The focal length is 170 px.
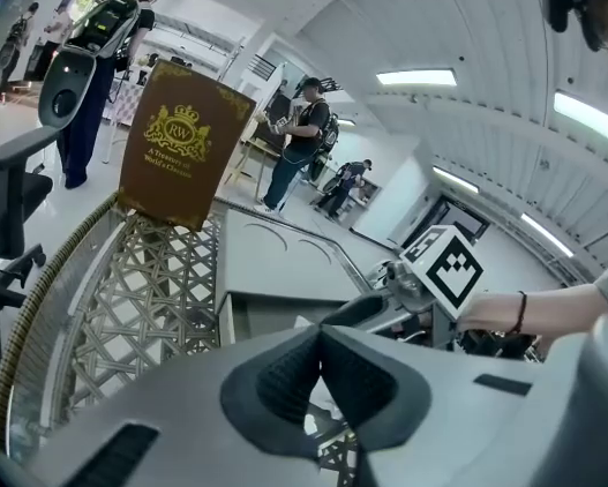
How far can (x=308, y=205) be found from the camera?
383.2 cm

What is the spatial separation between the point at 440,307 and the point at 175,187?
362 mm

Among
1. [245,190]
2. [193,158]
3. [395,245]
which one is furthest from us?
[395,245]

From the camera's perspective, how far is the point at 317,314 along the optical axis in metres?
0.257

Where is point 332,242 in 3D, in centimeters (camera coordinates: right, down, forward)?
(10.3, -0.2, 61.8)

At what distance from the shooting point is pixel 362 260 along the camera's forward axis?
2.917 metres

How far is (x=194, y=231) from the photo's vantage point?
0.274 m

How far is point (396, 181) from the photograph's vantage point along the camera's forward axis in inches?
139.35

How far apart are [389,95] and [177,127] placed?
12.722 ft

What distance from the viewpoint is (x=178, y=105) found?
165 mm

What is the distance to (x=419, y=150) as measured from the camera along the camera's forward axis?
3160mm

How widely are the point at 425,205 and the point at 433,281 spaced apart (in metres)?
5.543

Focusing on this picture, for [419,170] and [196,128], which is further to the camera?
[419,170]

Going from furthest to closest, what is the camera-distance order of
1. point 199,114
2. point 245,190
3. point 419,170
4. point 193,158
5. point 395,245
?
point 395,245
point 419,170
point 245,190
point 193,158
point 199,114

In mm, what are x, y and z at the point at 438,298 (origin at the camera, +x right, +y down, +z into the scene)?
(120, 50, 126)

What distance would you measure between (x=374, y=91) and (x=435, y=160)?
2210 millimetres

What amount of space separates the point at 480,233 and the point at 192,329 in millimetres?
5942

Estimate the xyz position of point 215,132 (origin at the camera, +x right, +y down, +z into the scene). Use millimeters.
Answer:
(-123, -150, 201)

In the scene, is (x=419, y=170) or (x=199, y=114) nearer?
(x=199, y=114)

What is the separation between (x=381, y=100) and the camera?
2589 millimetres

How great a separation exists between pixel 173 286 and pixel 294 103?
807.8 cm

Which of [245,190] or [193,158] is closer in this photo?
[193,158]

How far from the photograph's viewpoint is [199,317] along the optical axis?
17.9 centimetres
